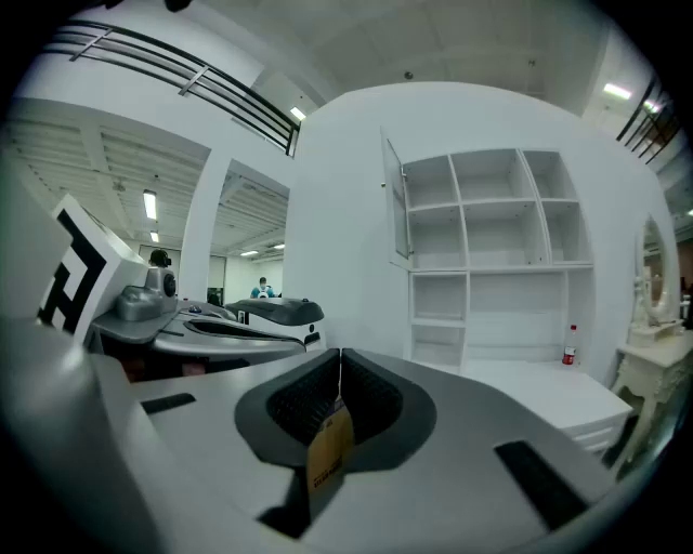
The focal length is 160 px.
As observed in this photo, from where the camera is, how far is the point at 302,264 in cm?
152.7

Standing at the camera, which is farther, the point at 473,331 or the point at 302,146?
the point at 302,146

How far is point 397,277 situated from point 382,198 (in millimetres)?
584

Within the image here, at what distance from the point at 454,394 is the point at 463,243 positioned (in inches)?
31.64

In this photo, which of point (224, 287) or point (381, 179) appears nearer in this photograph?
point (381, 179)

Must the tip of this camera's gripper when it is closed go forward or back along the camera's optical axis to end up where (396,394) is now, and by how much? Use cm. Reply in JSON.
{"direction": "back", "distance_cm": 4.7}

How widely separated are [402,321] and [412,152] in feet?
3.937

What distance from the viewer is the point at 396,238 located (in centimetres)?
60.3

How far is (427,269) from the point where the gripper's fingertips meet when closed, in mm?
731

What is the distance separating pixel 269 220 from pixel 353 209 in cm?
250.6

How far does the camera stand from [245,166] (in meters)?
1.308

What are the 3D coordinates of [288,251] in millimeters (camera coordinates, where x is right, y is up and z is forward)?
(-602, 215, 1665)

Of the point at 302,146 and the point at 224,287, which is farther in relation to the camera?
the point at 224,287

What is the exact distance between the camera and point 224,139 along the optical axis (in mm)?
1068

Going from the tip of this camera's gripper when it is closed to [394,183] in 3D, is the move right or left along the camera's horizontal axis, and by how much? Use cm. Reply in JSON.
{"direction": "right", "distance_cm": 22.0}

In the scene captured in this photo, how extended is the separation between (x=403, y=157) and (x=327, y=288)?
117.7 cm

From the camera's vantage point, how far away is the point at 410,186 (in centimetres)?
101.2

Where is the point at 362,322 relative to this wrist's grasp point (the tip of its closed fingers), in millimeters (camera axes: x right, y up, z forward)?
(125, -314, 1032)

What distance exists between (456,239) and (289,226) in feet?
5.116

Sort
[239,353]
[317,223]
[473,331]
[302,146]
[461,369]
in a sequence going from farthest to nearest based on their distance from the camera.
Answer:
[302,146], [317,223], [473,331], [461,369], [239,353]

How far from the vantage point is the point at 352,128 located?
135.3 cm

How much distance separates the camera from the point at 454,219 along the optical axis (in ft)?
2.674

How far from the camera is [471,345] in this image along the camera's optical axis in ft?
2.457

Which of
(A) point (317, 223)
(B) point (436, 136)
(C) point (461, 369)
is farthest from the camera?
(A) point (317, 223)

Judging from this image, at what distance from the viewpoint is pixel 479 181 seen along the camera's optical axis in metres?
0.775

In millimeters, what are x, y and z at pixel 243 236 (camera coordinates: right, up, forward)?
(-2781, 964, 3967)

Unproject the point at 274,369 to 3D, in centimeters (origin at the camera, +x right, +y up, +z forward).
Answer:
(-3.6, -5.0, 7.2)
